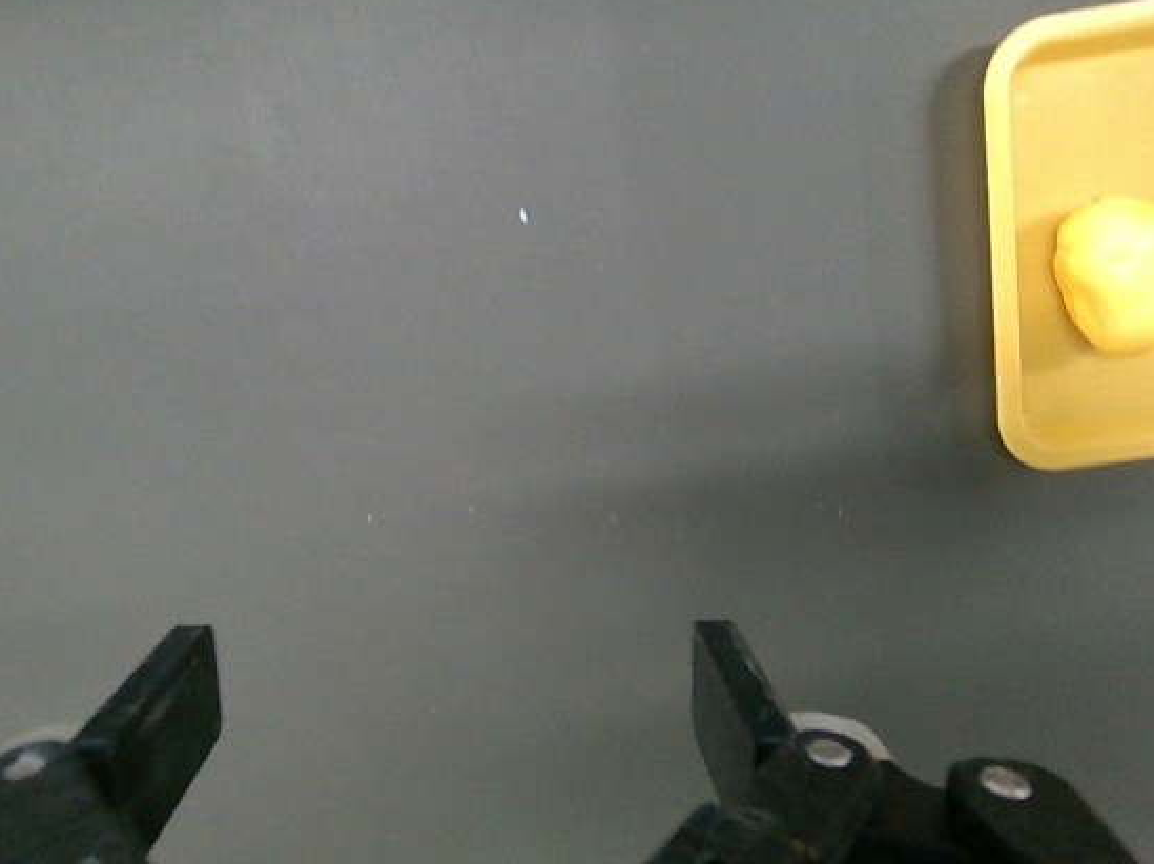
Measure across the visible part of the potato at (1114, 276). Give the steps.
Physical size ≈ 8.9 cm
Endpoints: (1114, 196), (1114, 354)
Apparent size = 354 - 196 = 158 px
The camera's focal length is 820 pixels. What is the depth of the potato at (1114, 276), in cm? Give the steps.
Depth = focal length * physical size / apparent size = 820 * 8.9 / 158 = 46.2 cm
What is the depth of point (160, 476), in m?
0.542
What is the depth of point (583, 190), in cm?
50.1
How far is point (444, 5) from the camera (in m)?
0.483
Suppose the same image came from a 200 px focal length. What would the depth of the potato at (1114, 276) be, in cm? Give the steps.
Depth = focal length * physical size / apparent size = 200 * 8.9 / 158 = 11.3 cm
